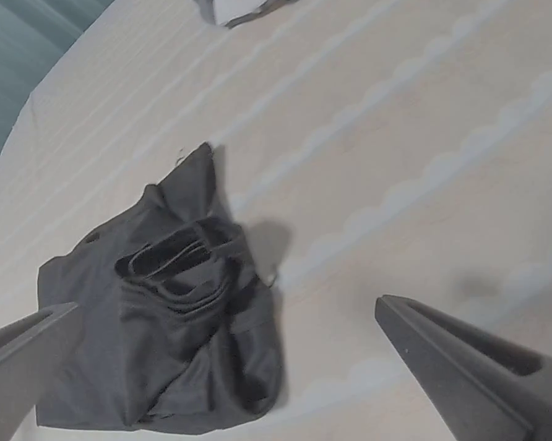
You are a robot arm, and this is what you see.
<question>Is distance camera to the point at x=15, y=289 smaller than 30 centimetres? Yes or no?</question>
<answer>no</answer>
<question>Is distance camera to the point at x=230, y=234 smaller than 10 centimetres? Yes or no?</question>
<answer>no</answer>
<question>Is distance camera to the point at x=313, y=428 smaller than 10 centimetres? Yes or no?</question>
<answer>no</answer>
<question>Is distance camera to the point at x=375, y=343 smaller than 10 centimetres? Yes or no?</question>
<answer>no</answer>
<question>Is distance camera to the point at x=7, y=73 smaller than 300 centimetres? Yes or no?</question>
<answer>yes</answer>
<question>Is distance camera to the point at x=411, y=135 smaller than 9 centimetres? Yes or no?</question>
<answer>no</answer>
